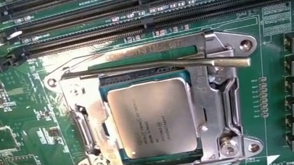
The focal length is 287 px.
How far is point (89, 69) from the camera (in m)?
0.14
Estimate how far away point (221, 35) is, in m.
0.12
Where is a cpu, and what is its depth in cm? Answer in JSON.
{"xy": [160, 118], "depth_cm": 13.9}
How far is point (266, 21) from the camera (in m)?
0.12
